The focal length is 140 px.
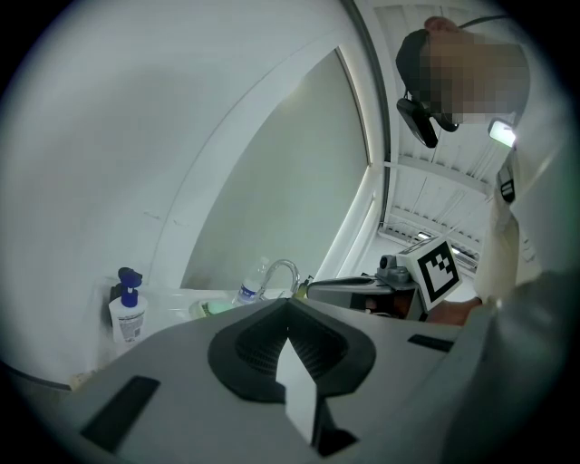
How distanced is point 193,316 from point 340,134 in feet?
4.488

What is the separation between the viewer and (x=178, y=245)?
0.286m

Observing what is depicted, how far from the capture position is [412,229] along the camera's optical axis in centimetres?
280.2

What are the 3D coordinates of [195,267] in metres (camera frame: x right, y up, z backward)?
(-0.417, -0.161, -0.536)

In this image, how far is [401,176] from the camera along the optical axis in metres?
1.828

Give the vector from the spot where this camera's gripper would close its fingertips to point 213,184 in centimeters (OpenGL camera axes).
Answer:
(-19.1, 17.0, -19.1)

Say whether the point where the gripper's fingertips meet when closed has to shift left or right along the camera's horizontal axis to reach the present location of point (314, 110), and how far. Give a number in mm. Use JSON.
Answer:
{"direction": "right", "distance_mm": 143}

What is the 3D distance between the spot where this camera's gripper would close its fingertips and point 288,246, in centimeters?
88.5

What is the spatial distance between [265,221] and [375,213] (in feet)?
8.119

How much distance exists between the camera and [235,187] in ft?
1.764

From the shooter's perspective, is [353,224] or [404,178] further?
[404,178]

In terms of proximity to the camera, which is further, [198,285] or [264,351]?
[198,285]

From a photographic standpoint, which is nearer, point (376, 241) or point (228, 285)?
point (228, 285)

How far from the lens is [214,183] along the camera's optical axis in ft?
0.992

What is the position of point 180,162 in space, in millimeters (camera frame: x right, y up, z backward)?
(-229, 148, -229)

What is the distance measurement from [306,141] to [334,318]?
0.869 metres

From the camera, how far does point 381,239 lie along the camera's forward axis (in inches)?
135.20

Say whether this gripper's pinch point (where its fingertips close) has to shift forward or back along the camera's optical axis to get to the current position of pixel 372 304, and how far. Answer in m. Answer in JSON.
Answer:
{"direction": "forward", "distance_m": 0.021}

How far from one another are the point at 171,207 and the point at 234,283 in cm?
61.3

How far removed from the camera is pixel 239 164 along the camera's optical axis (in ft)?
1.672

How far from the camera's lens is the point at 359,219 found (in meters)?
1.584

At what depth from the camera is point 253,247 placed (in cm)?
74.7

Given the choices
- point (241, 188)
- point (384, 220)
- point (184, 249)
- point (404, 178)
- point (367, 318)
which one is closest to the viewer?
point (367, 318)

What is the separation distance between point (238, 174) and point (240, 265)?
0.481m

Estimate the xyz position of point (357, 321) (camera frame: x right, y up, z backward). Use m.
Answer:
(0.041, -0.052, -0.067)

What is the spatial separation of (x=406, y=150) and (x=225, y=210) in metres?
2.313

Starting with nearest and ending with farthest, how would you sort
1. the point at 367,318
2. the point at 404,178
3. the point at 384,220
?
the point at 367,318
the point at 404,178
the point at 384,220
